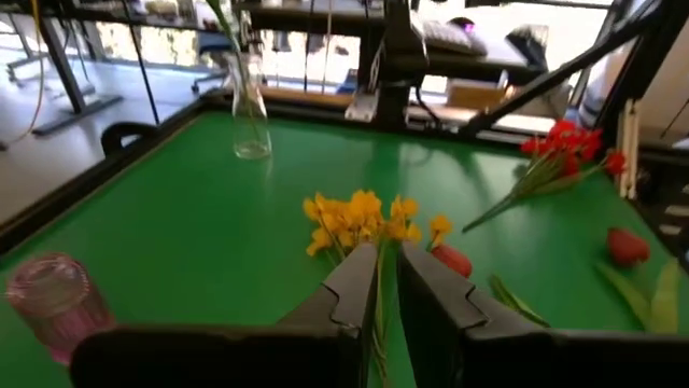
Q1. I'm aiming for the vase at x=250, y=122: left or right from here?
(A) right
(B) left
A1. (B)

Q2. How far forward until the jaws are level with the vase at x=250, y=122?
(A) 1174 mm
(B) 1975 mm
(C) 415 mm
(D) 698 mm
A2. (C)

